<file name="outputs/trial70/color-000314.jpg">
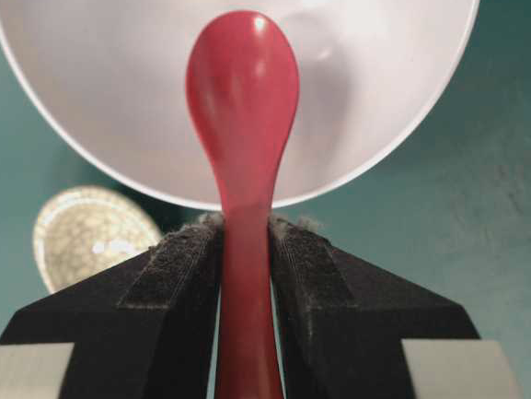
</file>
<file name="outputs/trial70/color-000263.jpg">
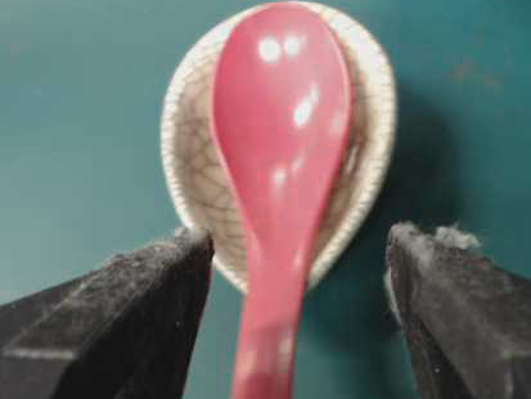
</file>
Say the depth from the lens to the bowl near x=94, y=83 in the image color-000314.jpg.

20.1 centimeters

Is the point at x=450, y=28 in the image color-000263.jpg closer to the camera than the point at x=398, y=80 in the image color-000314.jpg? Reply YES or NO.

NO

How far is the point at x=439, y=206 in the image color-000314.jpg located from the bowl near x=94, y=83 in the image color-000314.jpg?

15.3 centimeters

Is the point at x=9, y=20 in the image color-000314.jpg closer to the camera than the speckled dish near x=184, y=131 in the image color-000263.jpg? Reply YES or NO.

YES

